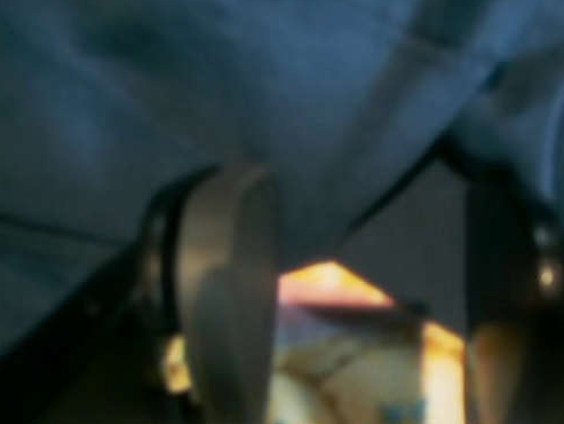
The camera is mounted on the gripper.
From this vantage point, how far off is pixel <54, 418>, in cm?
~6.6 cm.
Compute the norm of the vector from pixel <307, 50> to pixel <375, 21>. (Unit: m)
~0.014 m.
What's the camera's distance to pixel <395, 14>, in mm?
~115 mm.
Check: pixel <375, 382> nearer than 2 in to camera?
No.
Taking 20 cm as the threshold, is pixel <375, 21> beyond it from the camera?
No.
